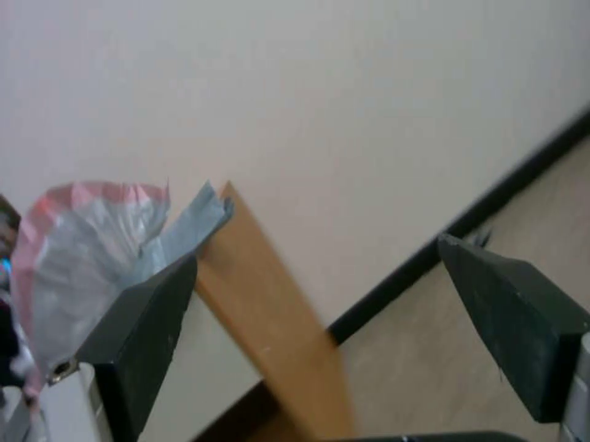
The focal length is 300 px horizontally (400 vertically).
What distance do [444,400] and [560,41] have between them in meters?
0.666

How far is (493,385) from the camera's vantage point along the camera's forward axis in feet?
1.738

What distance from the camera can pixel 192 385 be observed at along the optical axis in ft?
1.398

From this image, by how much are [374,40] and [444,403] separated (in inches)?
22.61

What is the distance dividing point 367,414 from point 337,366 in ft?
0.413

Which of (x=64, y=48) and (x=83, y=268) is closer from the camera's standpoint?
(x=83, y=268)

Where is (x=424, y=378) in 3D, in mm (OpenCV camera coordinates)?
(268, 247, 619)

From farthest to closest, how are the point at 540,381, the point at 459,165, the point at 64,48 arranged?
the point at 459,165 → the point at 64,48 → the point at 540,381

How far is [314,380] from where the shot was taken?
1.880ft

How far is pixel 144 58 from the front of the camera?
626mm

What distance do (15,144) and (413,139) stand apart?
910 mm

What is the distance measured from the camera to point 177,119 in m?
0.665

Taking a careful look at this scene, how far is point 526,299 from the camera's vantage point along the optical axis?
0.079m

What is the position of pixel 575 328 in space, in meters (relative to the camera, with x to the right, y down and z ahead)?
(0.066, 0.019, 0.070)

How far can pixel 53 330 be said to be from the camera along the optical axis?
13.91 inches

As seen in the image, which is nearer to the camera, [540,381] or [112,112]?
[540,381]

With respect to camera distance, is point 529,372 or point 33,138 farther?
point 33,138

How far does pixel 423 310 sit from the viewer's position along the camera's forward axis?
0.732 m

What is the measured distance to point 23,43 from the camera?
1.985 feet

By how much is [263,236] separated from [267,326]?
252 millimetres

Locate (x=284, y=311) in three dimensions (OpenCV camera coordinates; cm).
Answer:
(-2.4, 13.9, 60.9)

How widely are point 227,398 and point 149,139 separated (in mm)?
468

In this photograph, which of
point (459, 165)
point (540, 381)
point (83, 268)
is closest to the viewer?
point (540, 381)
